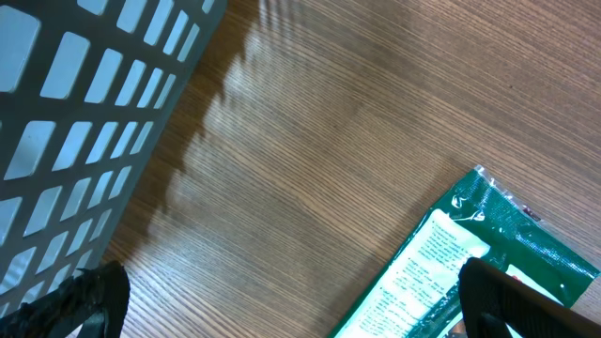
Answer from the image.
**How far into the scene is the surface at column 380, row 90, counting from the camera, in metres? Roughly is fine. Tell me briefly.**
Close to 0.25 metres.

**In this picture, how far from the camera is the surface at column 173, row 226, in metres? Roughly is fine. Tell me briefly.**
I'd estimate 0.28 metres.

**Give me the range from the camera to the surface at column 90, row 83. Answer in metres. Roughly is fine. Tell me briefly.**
Its depth is about 0.14 metres.

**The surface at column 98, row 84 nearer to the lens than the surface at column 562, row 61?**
Yes.

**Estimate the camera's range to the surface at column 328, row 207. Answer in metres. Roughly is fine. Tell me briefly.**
Around 0.26 metres.

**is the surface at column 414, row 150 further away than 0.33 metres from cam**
No.

